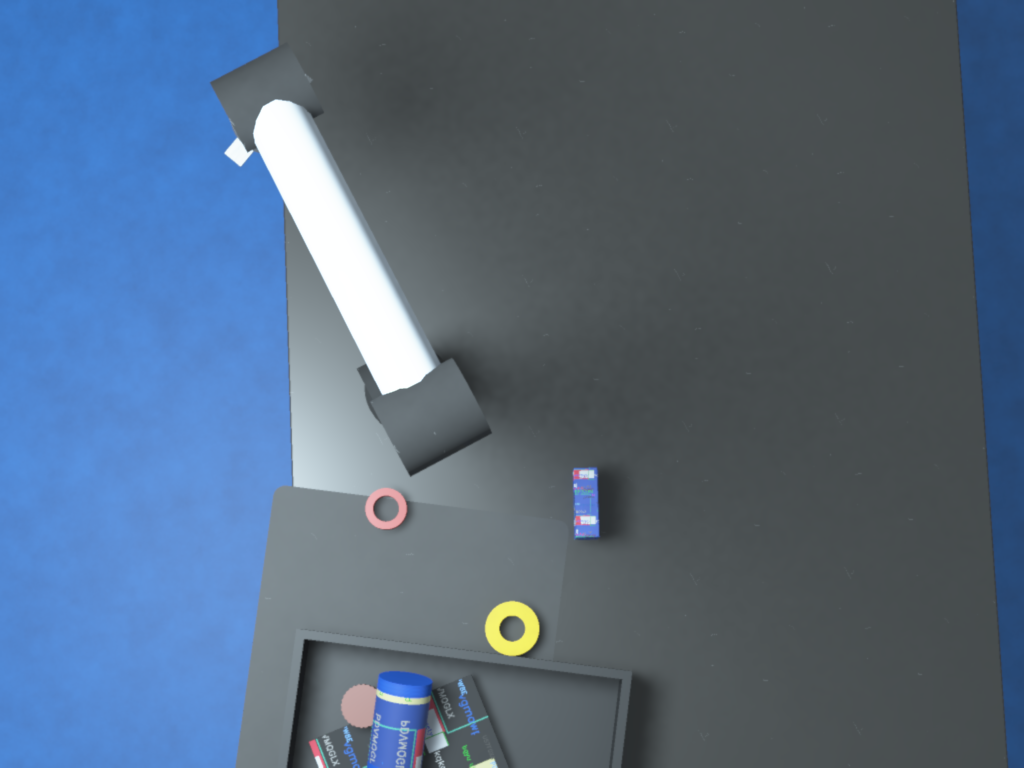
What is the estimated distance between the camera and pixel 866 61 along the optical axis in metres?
2.78

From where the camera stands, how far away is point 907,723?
268.8 centimetres

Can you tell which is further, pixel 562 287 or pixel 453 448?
pixel 562 287

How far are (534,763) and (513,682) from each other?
0.10 metres

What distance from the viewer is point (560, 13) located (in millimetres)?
2792

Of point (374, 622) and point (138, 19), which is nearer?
point (374, 622)

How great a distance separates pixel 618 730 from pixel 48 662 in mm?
1267

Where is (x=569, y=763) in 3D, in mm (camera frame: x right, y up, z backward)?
(69, -458, -2680)

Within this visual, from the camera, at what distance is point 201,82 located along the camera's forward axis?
3.65 m

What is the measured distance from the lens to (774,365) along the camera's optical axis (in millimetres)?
2739

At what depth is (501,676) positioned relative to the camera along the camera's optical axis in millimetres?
2693

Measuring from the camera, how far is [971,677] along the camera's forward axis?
2694 millimetres

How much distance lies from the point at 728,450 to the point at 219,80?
32.57 inches

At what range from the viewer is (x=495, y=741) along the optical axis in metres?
2.67

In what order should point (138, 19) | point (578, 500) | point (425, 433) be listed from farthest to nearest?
point (138, 19) → point (578, 500) → point (425, 433)

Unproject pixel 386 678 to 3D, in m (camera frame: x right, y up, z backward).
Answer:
(-0.147, -0.345, -2.604)

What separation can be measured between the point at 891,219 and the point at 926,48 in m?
0.22

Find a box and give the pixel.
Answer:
[585,504]
